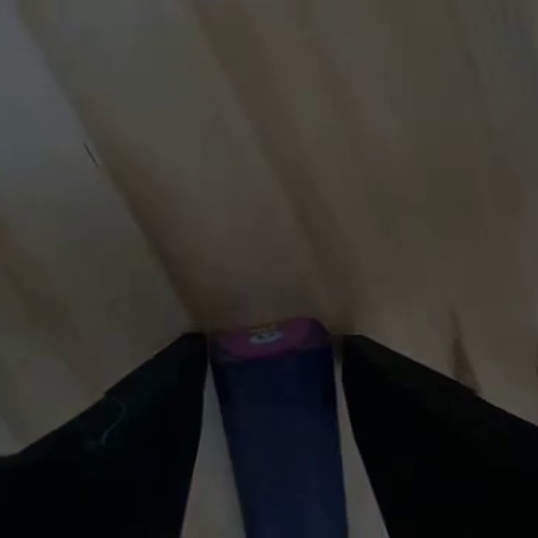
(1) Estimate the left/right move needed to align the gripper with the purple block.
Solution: 0.1 inches left
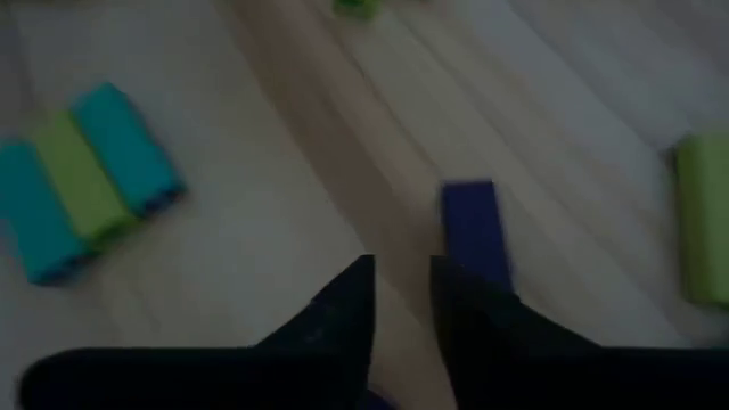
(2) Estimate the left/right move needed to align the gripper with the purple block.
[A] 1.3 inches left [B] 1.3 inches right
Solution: B
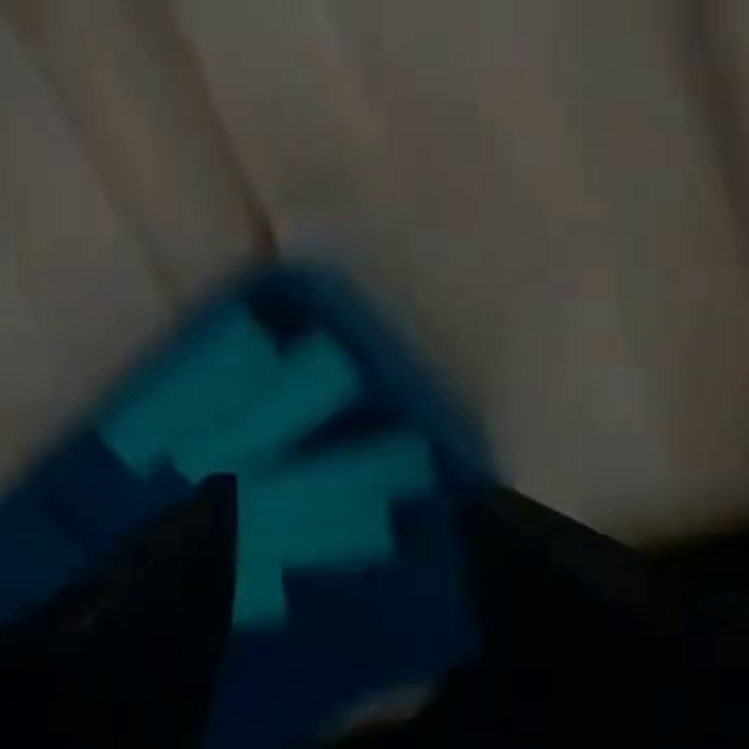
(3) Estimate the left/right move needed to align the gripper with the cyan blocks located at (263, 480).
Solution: 0.7 inches left
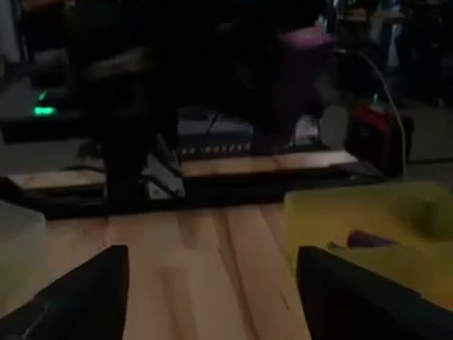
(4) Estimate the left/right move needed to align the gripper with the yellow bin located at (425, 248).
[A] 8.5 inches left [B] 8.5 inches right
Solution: B
